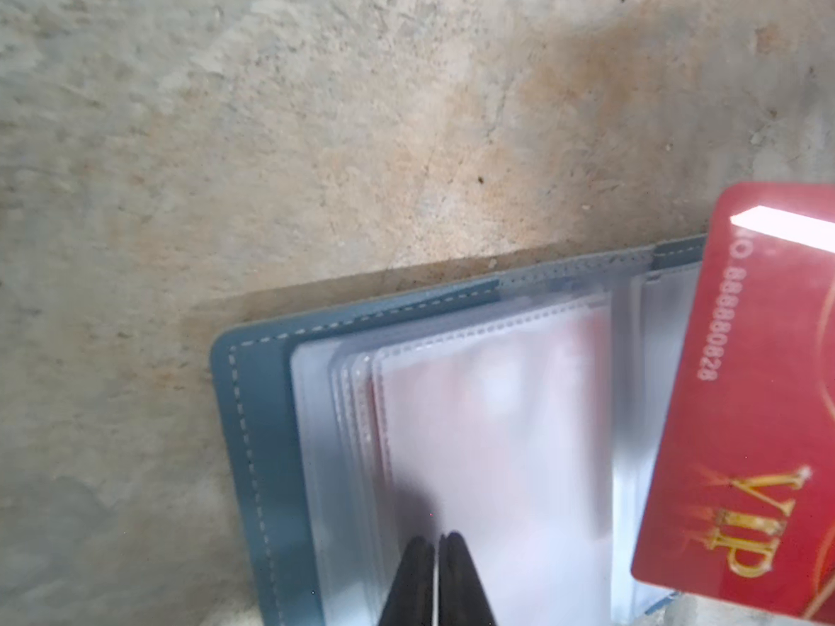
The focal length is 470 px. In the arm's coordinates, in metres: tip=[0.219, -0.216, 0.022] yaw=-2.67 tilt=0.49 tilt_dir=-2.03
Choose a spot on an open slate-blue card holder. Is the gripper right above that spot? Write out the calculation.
Open slate-blue card holder: pixel (258, 439)
Spot straight below the gripper: (399, 510)
Error right in the image: about -0.030 m
Error up in the image: about 0.025 m
Image right, in the arm's axes = (cos(yaw), sin(yaw)) = (cos(-2.67), sin(-2.67)) = (-0.891, -0.454)
Image up, in the arm's axes = (-sin(yaw), cos(yaw)) = (0.454, -0.891)
Move = error right * image right + error up * image up = -0.030 * (-0.891, -0.454) + 0.025 * (0.454, -0.891) = (0.038, -0.009) m
New position = tip + move = (0.219, -0.216) + (0.038, -0.009) = (0.257, -0.225) m
Distance to move = sqrt(0.038^2 + (-0.009)^2) = 0.039 m
Lined up (within 0.02 m)? 0.039 >= 0.02, so no
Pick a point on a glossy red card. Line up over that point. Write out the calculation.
Glossy red card: pixel (810, 411)
Spot straight below the gripper: (399, 510)
Error right in the image: about 0.056 m
Error up in the image: about 0.033 m
Image right, in the arm's axes = (cos(yaw), sin(yaw)) = (cos(-2.67), sin(-2.67)) = (-0.891, -0.454)
Image up, in the arm's axes = (-sin(yaw), cos(yaw)) = (0.454, -0.891)
Move = error right * image right + error up * image up = 0.056 * (-0.891, -0.454) + 0.033 * (0.454, -0.891) = (-0.035, -0.055) m
New position = tip + move = (0.219, -0.216) + (-0.035, -0.055) = (0.184, -0.271) m
Distance to move = sqrt((-0.035)^2 + (-0.055)^2) = 0.065 m
Lined up already (within 0.02 m)? 0.065 >= 0.02, so no
